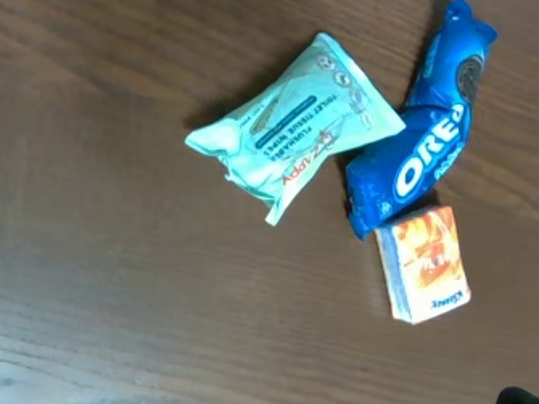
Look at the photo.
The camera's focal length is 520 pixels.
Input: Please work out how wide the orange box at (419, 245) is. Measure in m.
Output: 0.054 m
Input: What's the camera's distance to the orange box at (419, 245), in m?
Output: 0.361 m
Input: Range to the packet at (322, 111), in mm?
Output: 319 mm
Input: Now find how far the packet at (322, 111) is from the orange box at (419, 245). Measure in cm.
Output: 11.8 cm
